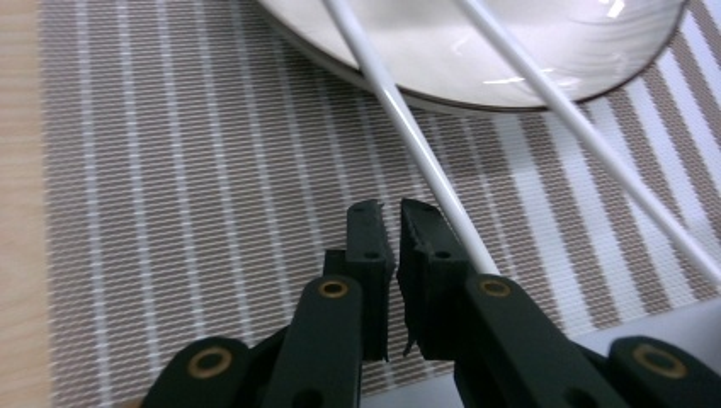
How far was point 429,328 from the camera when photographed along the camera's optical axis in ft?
0.24

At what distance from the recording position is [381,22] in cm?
13.9

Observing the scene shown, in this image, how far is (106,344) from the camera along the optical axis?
0.10 meters

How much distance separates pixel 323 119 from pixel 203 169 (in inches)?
1.74

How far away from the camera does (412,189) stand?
130mm

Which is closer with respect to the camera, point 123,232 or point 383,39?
point 123,232

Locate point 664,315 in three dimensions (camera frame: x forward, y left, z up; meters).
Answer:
(0.134, -0.112, -0.041)

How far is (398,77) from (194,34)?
76 mm

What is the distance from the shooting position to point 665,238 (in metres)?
0.14

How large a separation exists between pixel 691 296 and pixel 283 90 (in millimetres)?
170

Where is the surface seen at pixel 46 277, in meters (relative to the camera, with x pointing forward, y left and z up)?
(0.121, 0.103, -0.024)

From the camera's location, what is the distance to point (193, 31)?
133mm

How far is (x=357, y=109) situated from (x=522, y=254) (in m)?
0.08

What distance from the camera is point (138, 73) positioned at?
0.13 meters

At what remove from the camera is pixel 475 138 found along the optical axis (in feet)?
0.46

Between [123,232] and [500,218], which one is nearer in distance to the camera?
[123,232]

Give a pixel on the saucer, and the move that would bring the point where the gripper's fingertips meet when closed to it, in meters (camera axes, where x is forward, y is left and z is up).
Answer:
(476, 58), offset (0.028, -0.036, 0.064)
